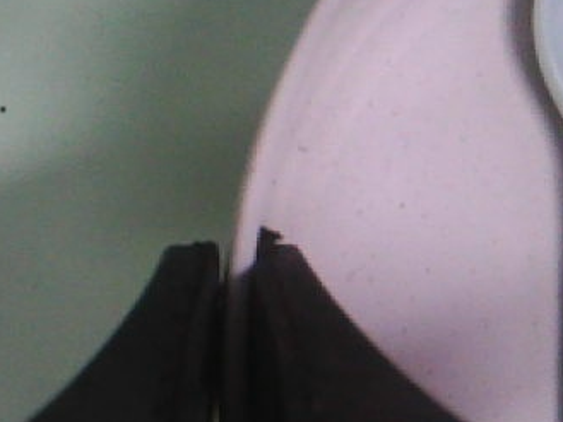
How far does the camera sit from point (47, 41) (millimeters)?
209 millimeters.
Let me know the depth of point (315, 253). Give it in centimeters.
15.6 centimeters.
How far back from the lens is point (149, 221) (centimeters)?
21.3 centimeters.
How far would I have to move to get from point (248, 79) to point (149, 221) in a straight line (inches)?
1.9 inches.
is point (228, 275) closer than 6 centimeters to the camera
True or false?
False.
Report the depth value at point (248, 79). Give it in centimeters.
22.8 centimeters.
